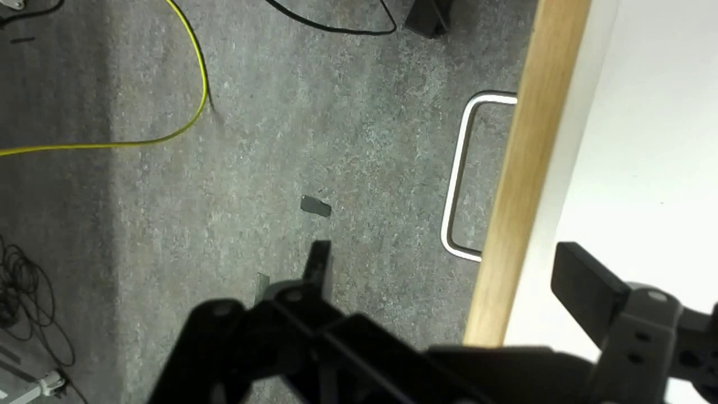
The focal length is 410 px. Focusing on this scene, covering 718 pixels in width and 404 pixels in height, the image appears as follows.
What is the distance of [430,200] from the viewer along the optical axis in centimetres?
103.3

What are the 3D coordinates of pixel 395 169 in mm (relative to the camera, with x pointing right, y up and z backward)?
(88, 86, -1045)

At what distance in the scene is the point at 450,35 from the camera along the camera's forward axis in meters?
0.913

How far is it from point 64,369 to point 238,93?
1.647 m

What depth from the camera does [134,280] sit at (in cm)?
154.7

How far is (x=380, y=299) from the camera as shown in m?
1.165

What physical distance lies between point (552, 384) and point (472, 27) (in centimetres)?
93.3

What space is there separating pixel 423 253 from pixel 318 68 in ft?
1.805

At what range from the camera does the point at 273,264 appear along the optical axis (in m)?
1.273

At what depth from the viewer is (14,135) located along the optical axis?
161.3 centimetres

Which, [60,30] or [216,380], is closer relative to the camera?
[216,380]

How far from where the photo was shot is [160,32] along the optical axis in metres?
1.224

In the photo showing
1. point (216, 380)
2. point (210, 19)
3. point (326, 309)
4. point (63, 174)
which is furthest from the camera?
point (63, 174)

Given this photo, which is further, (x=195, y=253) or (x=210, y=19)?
(x=195, y=253)

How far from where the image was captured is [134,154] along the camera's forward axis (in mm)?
1386

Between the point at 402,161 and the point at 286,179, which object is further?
the point at 286,179

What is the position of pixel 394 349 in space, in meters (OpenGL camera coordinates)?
(0.007, -0.031, -0.088)

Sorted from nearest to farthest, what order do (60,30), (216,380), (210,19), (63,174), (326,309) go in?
(216,380) → (326,309) → (210,19) → (60,30) → (63,174)

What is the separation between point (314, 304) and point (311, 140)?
1.027 m

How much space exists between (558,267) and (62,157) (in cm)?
184.6

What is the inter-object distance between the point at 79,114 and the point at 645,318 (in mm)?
1738

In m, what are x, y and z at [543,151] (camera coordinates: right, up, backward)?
(0.076, 0.021, -0.171)

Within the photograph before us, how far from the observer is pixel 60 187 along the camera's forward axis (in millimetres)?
1593
